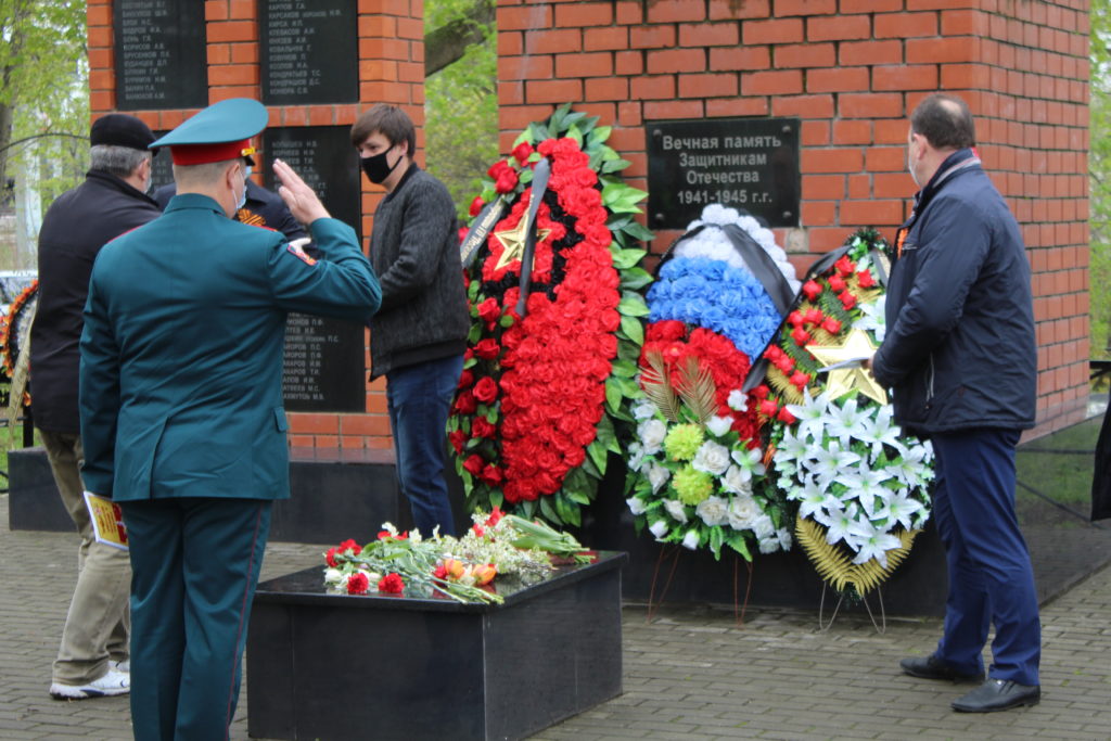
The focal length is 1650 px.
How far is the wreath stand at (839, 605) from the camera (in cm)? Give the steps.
Opposite edges: (817, 617), (886, 618)
True size: about 27.3 cm
Size in pixels = sqrt((886 - 817)^2 + (618 - 617)^2) = 69 px
Depth = focal length * true size / size in pixels = 1650 * 27.3 / 69 = 652.8 cm
